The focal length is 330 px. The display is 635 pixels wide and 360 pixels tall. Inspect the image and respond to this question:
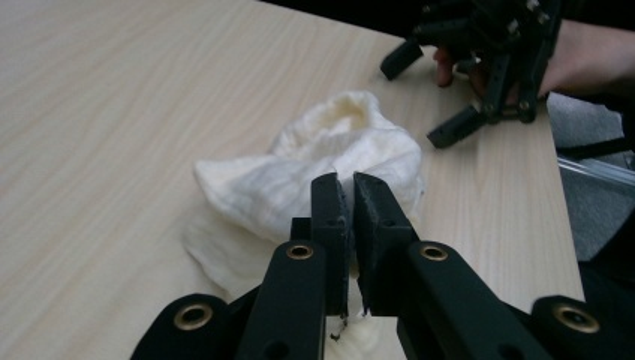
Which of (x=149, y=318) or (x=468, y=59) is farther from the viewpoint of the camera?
(x=468, y=59)

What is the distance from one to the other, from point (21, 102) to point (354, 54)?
300mm

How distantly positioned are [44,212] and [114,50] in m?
0.18

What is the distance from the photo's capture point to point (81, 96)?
0.879 ft

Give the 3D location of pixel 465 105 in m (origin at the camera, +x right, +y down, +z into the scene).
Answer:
(0.143, -0.072, 0.314)

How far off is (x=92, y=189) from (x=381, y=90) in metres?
0.25

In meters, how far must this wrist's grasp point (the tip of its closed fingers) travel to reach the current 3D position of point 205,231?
0.12

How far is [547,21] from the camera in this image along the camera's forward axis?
0.720ft

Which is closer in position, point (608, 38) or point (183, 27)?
point (608, 38)

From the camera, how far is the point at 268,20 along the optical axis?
375 mm

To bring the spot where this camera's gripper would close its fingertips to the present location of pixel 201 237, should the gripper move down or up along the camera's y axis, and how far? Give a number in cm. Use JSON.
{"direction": "down", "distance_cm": 2.8}

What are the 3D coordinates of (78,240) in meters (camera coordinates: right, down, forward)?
(-0.142, 0.036, 0.192)

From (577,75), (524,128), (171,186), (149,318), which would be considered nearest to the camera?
(149,318)

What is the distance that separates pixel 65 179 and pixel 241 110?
135mm

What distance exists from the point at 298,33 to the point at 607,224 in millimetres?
1247

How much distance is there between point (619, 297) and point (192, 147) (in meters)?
0.40

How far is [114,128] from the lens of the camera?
0.819 ft

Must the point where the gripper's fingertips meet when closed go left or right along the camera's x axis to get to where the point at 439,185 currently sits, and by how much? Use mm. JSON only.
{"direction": "right", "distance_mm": 83}

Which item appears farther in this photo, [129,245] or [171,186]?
[171,186]

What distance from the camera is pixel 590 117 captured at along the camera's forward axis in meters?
1.39

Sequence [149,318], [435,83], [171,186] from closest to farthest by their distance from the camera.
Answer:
[149,318], [171,186], [435,83]

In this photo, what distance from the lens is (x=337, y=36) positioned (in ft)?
1.21

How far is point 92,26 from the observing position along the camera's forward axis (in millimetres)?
335

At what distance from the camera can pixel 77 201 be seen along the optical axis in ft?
0.68

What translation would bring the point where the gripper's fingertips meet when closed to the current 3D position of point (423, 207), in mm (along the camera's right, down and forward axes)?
(66, 12, 119)

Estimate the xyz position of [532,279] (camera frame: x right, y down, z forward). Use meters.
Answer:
(0.138, 0.064, 0.207)

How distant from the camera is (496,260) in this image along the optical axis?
213 millimetres
